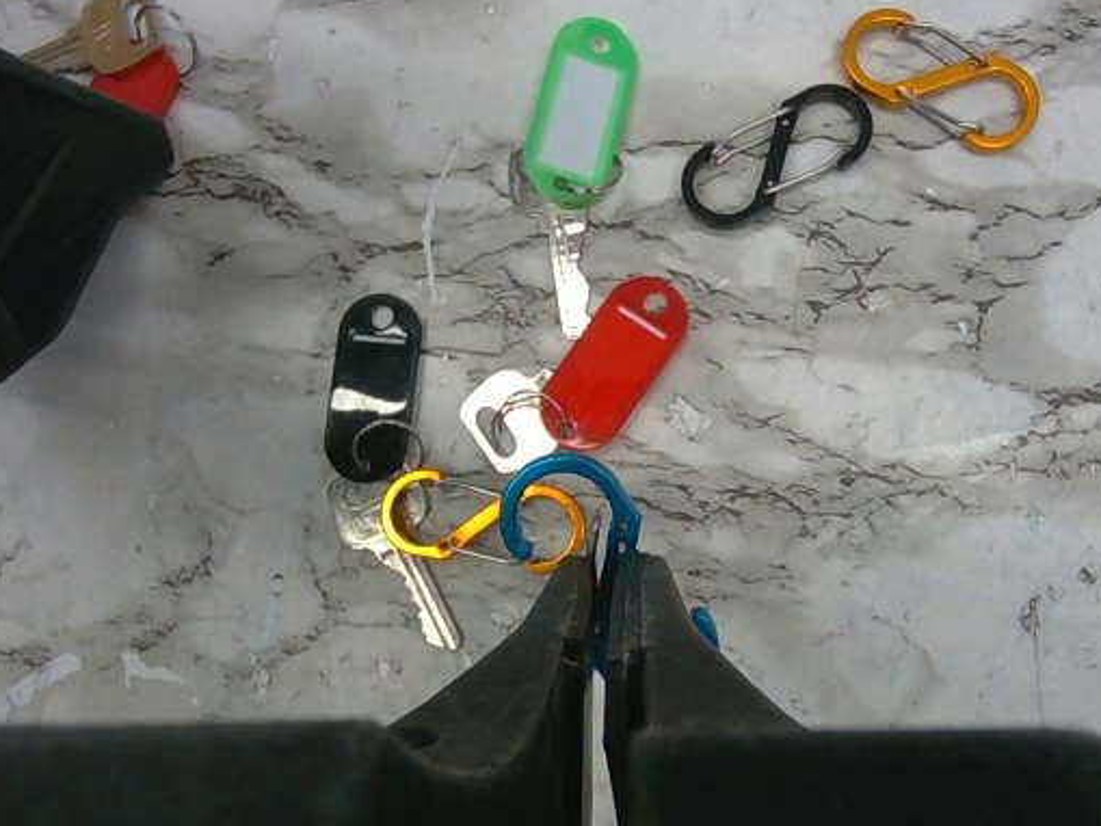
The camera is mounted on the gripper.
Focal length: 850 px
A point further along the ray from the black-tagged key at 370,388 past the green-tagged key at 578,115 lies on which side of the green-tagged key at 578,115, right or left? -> right
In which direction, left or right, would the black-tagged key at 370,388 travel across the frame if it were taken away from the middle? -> left
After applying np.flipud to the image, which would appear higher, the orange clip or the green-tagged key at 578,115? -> the orange clip
